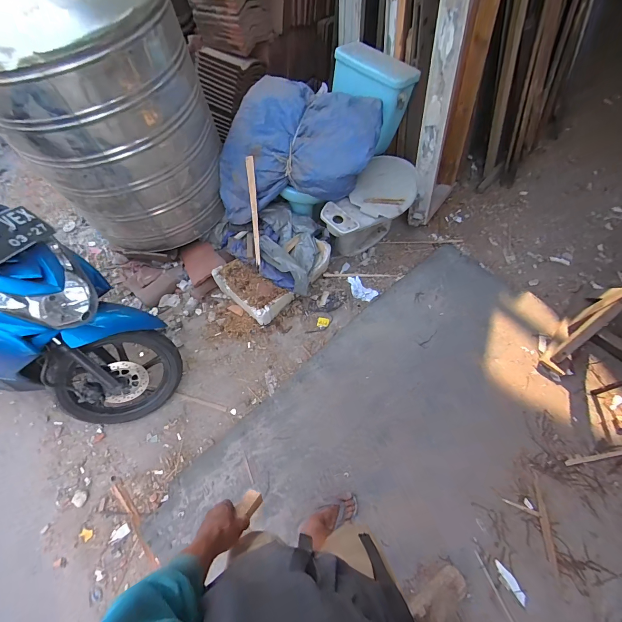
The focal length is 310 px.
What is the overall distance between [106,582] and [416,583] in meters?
1.13

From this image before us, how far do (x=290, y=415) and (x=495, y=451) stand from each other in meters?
0.92

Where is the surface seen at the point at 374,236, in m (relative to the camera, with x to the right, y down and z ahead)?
(0.392, -0.466, 1.906)

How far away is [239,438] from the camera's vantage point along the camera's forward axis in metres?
1.35

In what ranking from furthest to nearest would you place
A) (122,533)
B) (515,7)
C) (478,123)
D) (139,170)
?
(478,123) > (515,7) > (139,170) > (122,533)

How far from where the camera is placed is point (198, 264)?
5.718 feet

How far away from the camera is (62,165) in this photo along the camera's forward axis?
121.9 centimetres

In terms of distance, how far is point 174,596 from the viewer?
34.0cm

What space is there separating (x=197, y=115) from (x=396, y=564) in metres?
2.08

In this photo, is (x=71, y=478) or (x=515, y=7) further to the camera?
(x=515, y=7)

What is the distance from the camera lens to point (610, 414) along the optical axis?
148.2 cm

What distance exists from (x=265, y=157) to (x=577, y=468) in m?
1.98

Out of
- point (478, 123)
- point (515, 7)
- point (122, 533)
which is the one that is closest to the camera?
point (122, 533)

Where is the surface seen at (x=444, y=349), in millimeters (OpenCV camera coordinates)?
(678, 196, 1553)

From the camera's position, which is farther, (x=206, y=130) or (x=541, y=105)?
(x=541, y=105)

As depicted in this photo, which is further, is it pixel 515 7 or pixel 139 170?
pixel 515 7

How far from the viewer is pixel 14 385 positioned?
1.17 m

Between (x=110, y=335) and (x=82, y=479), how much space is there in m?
0.63

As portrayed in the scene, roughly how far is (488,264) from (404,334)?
2.591ft

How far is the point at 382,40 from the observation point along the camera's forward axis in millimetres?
1542

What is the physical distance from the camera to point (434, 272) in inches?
71.54

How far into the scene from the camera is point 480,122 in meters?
2.06

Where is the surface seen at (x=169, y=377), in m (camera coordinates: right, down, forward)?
(-0.618, 0.291, 1.336)
